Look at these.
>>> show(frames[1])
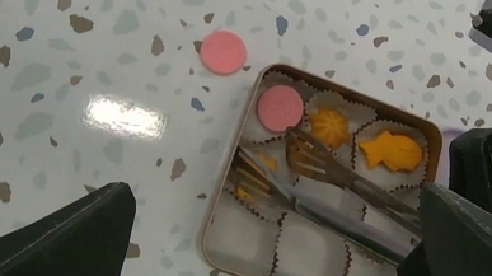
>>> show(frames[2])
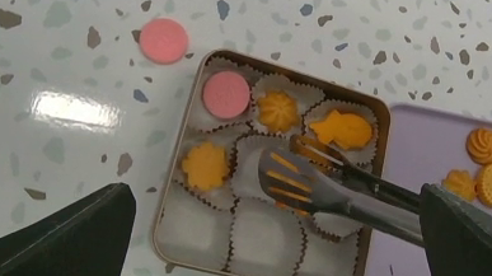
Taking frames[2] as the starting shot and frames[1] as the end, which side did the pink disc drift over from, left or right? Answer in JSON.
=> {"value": "left"}
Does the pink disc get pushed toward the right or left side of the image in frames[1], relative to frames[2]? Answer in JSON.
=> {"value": "right"}
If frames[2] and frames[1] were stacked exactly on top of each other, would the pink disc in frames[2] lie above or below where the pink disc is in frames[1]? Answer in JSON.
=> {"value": "above"}
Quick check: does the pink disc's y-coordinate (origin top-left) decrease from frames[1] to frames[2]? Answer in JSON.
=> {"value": "yes"}
